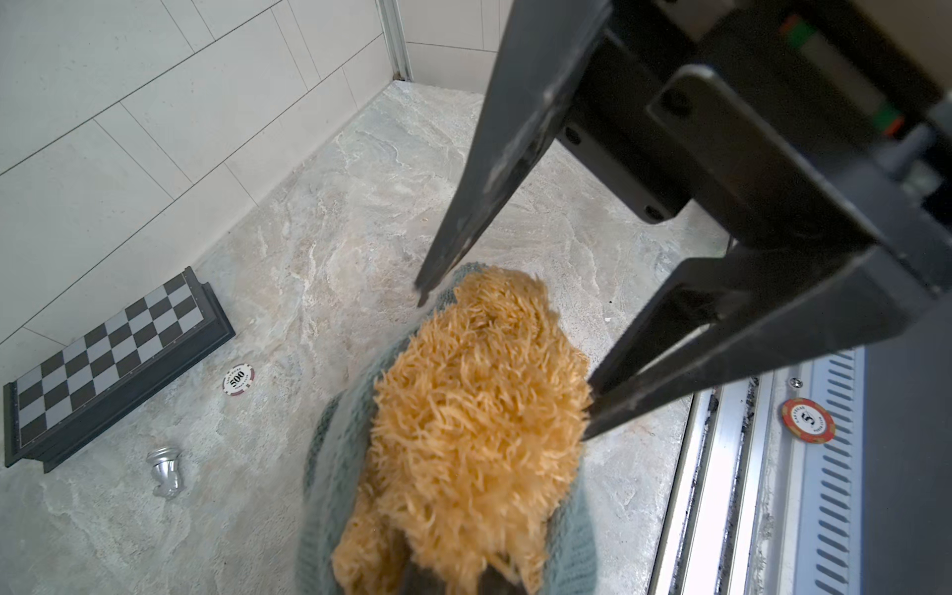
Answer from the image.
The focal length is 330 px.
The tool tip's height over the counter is 257 millimeters.
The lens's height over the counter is 363 millimeters.
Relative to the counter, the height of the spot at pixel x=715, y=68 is 324 millimeters.
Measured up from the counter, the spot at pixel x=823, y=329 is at 289 millimeters.
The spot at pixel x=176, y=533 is 0 millimeters above the counter.
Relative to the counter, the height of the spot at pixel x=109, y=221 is 102 millimeters.
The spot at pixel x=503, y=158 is 313 millimeters above the counter.
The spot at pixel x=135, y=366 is 38 millimeters above the counter.
